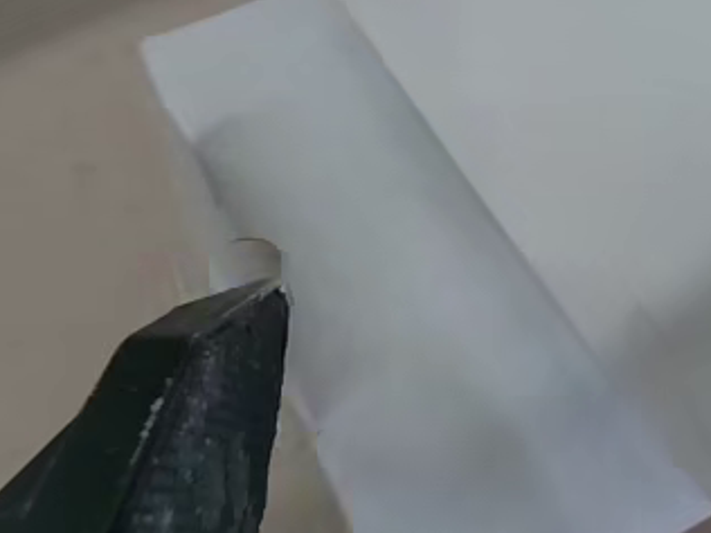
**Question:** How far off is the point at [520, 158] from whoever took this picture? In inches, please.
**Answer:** 5

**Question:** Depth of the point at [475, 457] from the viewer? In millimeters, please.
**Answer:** 119

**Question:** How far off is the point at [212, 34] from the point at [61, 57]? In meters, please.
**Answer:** 0.08

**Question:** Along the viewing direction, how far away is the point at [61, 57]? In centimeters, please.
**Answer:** 25

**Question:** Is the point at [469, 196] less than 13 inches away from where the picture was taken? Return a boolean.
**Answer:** True

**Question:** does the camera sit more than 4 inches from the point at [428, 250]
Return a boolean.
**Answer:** True

